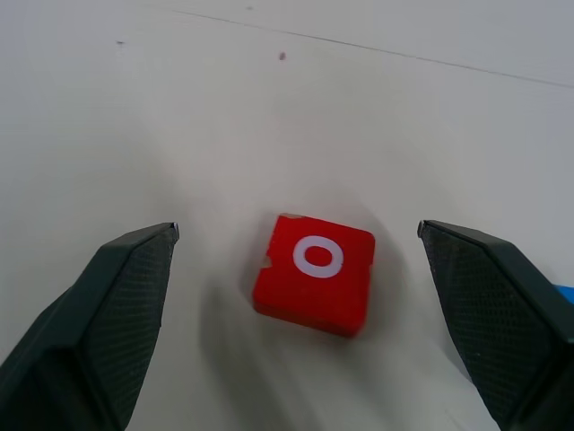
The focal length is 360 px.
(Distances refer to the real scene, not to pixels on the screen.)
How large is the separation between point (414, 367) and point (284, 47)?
164mm

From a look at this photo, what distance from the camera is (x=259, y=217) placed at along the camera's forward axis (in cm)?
12.1

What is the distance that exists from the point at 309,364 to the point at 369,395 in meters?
0.017

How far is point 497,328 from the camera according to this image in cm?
6.7

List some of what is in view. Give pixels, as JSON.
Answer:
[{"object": "blue block", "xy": [567, 289]}]

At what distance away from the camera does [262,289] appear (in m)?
0.099

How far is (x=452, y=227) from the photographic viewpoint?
3.55 inches

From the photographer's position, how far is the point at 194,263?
11.0 cm

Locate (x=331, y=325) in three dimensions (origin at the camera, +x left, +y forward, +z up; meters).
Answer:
(-0.014, 0.097, -0.030)

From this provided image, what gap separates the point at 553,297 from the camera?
0.061 metres

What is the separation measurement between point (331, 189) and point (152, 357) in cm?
7.9

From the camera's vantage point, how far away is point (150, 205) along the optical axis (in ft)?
0.411

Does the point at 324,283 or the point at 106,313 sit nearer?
the point at 106,313

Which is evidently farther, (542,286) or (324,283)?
(324,283)

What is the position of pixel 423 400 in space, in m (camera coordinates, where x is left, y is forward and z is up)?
(-0.036, 0.089, -0.047)

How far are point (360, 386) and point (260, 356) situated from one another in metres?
0.028

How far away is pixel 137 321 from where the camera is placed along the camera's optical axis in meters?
0.074

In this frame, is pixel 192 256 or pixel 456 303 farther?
pixel 192 256
